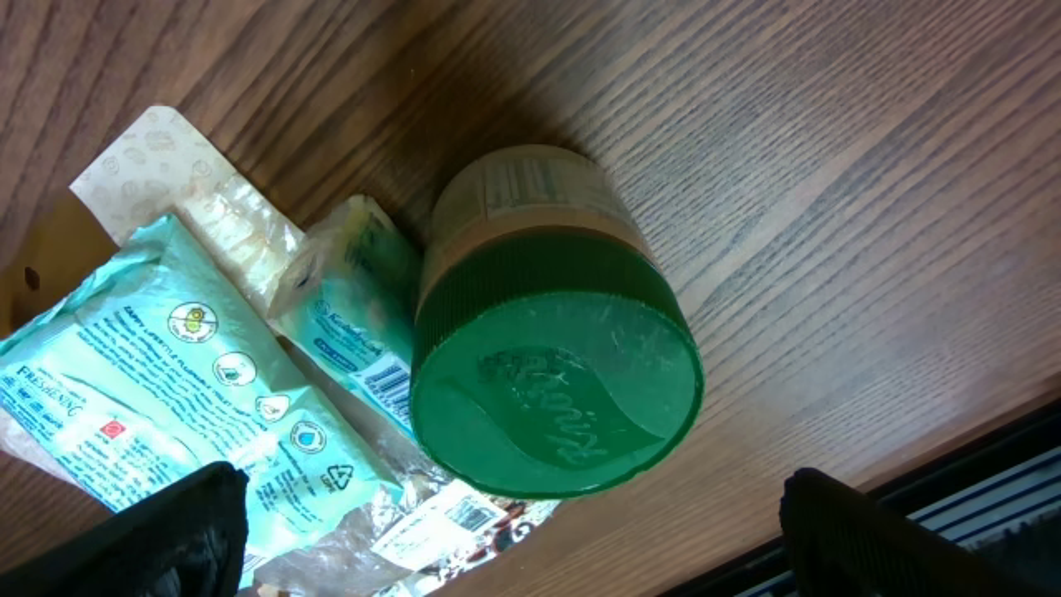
Question: I'd like to know the width of the green lid. [centimetres] Tell me briefly.
Answer: Best guess: 6.0 cm.

Question: What depth would a depth sensor at the camera report for the small teal pack @ (156, 388)? [centimetres] Tell me briefly.
Answer: About 16.7 cm from the camera.

Question: Along the viewing direction, how far away is the green lid? [centimetres] Tell me briefly.
Answer: Maybe 11.4 cm.

